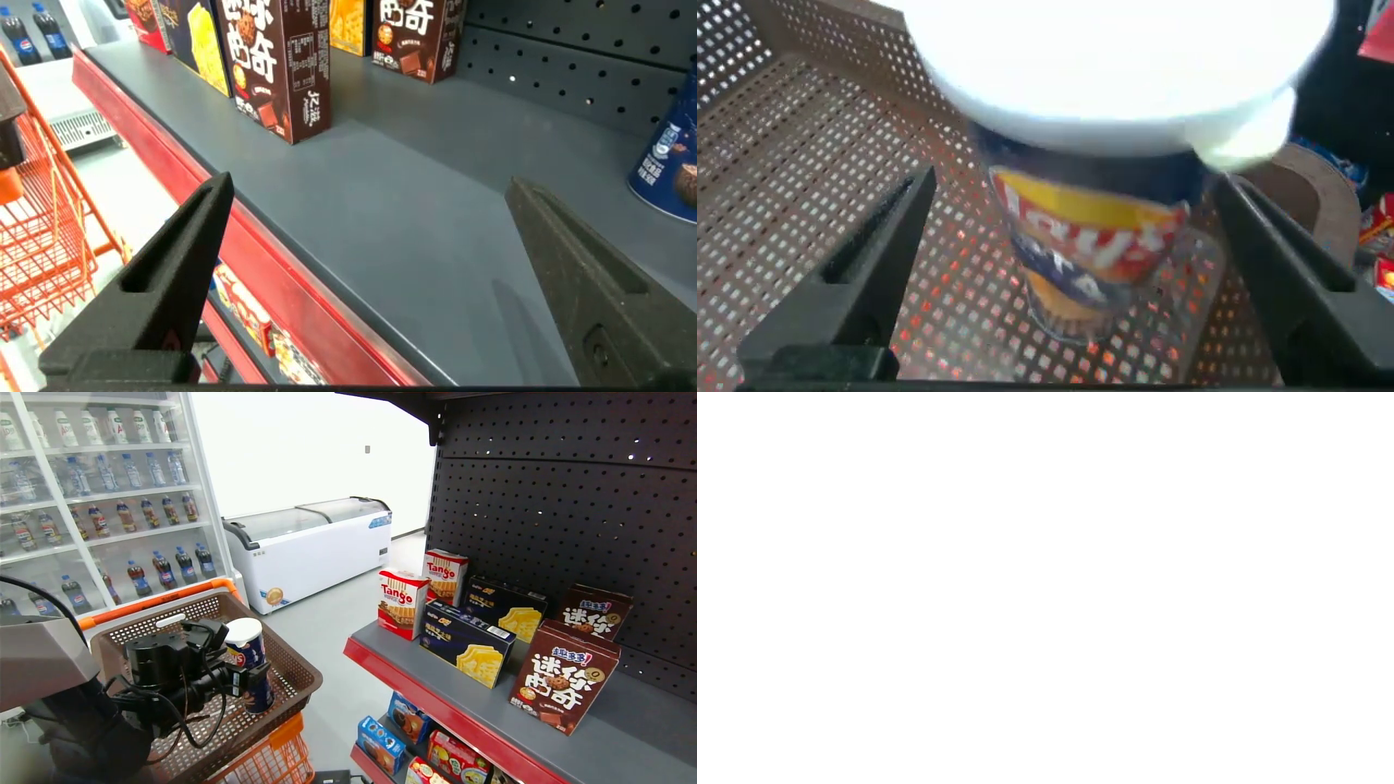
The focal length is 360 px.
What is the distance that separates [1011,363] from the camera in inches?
8.36

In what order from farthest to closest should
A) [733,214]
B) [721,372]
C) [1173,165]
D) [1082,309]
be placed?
[733,214] > [721,372] > [1082,309] > [1173,165]

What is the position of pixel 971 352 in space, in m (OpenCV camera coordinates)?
(-0.045, 0.093, 0.216)

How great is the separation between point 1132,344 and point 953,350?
110mm

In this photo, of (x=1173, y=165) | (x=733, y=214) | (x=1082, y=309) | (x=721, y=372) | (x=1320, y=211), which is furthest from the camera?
(x=733, y=214)

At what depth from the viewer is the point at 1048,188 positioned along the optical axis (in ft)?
0.203

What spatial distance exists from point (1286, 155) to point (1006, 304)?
0.603ft

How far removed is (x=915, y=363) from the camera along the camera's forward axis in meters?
0.215

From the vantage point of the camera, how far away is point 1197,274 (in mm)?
234

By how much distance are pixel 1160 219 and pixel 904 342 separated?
0.208 metres

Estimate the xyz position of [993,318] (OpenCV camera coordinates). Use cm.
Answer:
(-3.3, 7.5, 22.6)

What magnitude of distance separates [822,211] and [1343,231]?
1.088 feet

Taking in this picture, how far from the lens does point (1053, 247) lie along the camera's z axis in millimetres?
85

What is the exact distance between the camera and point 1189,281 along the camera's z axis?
9.17 inches

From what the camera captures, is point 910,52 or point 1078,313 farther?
point 910,52

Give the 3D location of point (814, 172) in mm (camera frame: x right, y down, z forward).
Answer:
(-190, -23, 291)

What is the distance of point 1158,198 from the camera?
0.197ft

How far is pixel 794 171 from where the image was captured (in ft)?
0.962

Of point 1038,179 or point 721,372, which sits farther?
point 721,372

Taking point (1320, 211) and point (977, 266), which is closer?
point (1320, 211)

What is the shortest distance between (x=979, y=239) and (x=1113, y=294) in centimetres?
16.1

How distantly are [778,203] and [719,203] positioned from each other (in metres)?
0.050

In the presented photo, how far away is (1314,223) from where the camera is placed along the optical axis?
0.171 metres
